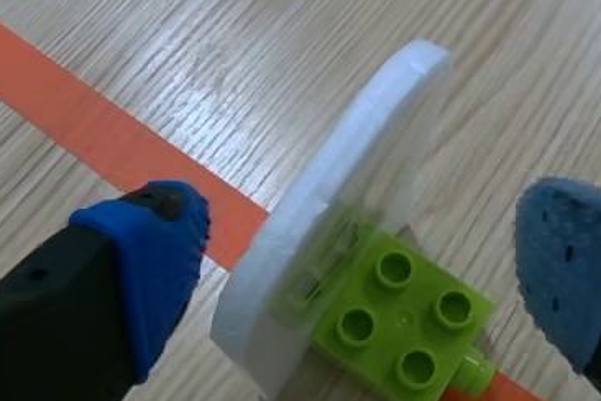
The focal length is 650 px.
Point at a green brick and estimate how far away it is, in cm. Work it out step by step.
Pixel: (401, 324)
Edges: (371, 385), (445, 272)
Size in the image = √((445 − 371)² + (385 − 272)²) = 135 px
Physical size ≈ 3.2 cm
Depth = focal length × physical size / size in the image = 650 × 3.2 / 135 = 15.4 cm
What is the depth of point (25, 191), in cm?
19.3
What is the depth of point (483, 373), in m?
0.15
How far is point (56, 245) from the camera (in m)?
0.10
